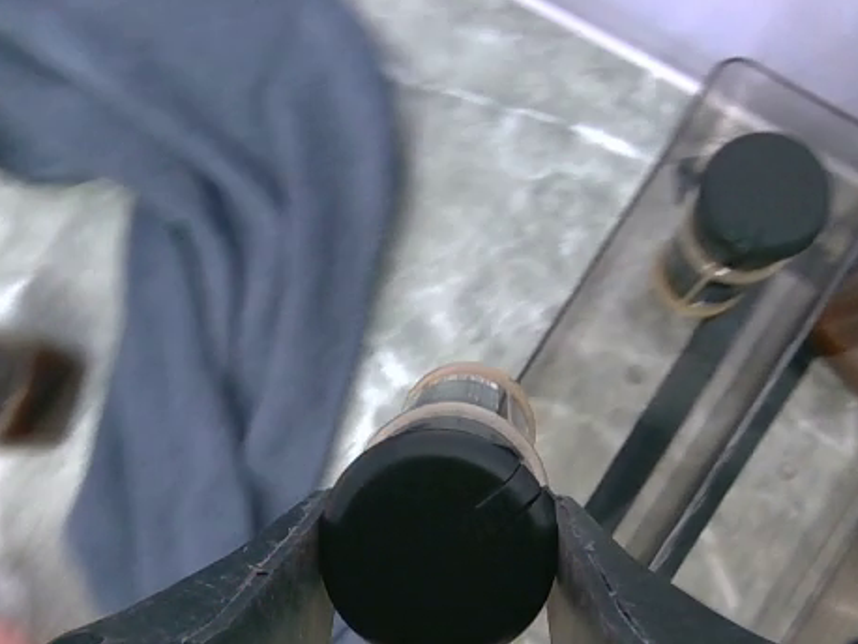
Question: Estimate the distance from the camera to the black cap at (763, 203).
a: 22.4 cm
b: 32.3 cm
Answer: a

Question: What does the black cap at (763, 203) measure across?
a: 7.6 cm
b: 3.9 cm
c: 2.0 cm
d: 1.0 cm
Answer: b

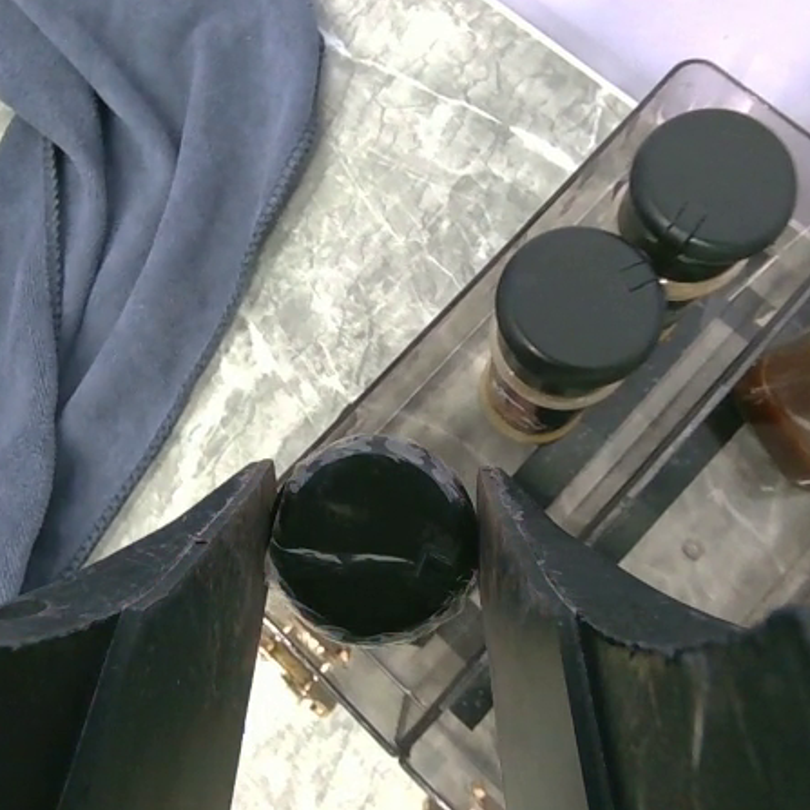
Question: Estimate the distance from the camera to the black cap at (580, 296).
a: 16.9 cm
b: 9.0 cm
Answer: a

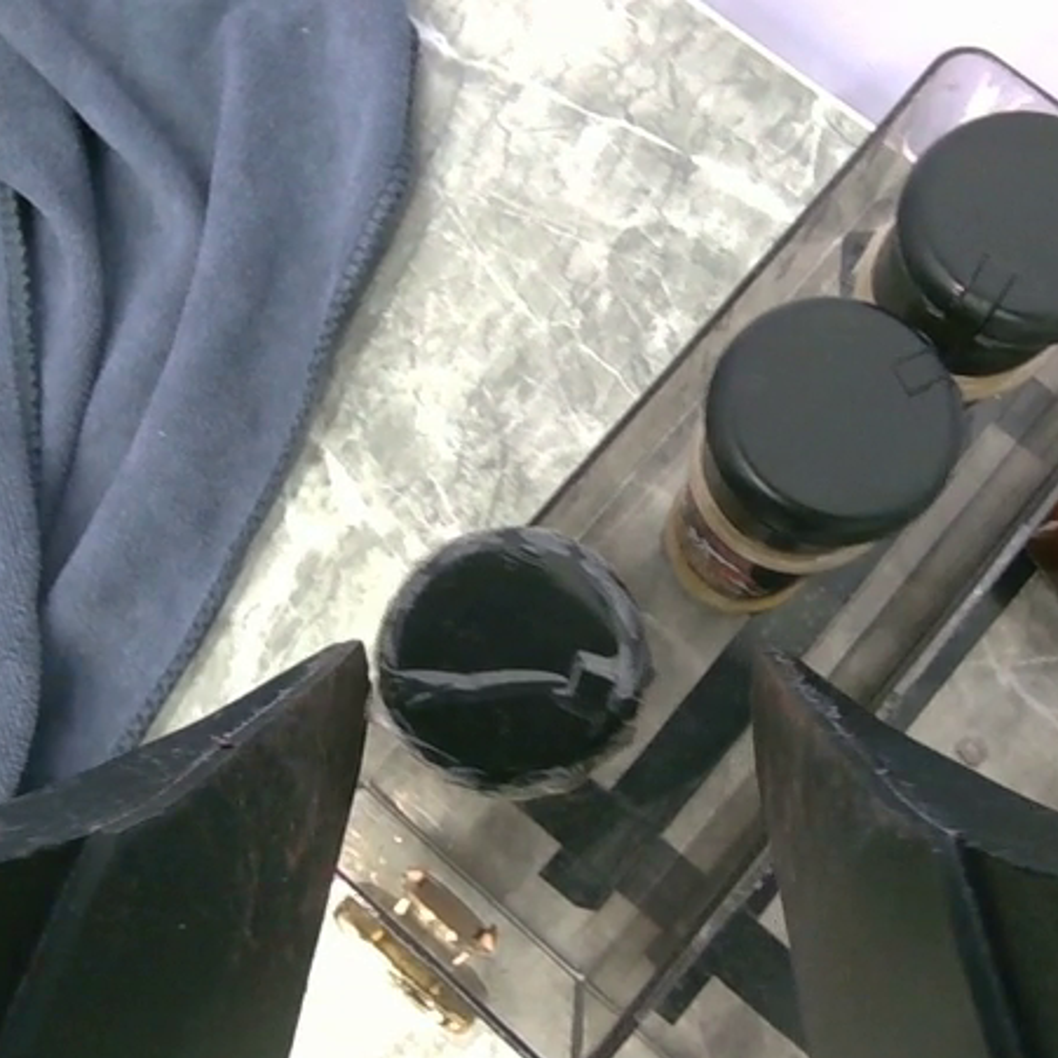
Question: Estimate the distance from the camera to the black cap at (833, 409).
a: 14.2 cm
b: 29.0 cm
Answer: a

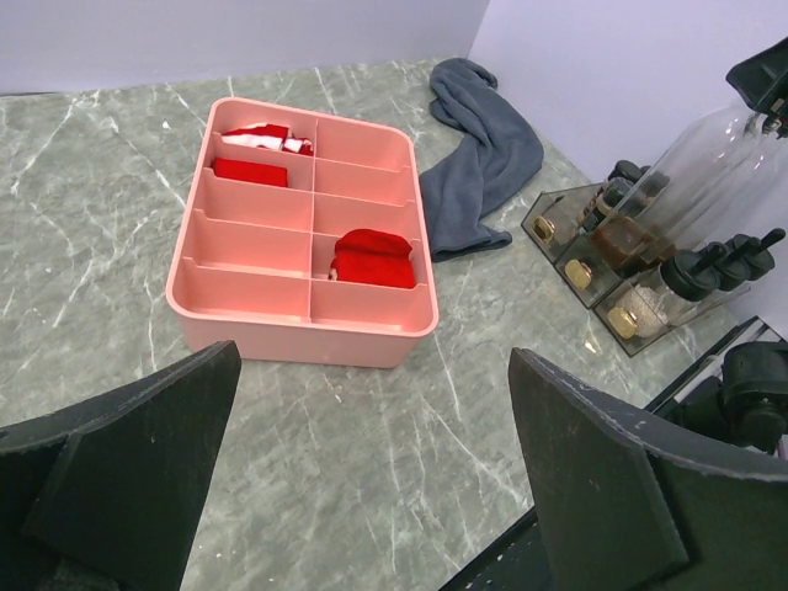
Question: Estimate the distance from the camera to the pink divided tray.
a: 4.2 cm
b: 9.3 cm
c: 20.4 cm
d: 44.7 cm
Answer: d

